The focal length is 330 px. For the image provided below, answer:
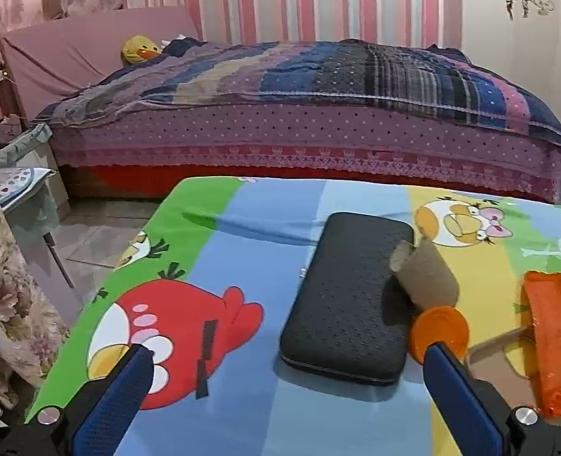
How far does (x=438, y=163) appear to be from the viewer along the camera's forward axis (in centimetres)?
92.6

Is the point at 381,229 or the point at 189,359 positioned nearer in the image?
the point at 189,359

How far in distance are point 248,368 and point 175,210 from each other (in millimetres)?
214

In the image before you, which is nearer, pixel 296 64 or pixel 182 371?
pixel 182 371

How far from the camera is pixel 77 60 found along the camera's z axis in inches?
57.51

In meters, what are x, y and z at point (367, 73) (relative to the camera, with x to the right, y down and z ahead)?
(0.266, -0.485, 0.931)

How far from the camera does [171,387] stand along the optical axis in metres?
0.18

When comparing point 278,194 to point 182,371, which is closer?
point 182,371

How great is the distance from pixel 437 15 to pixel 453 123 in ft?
6.95

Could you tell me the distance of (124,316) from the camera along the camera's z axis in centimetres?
23.6

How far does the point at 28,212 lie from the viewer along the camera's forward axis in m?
0.64

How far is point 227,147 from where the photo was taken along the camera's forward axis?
1087 mm

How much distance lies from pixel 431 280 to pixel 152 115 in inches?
44.67

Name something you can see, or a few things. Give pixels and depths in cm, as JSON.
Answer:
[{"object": "bed", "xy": [313, 101], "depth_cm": 94.1}]

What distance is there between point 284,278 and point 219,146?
0.92 meters

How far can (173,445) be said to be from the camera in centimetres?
15.2

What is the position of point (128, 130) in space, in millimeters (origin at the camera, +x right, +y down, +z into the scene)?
(-577, -378, 1133)

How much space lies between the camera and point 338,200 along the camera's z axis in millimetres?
341
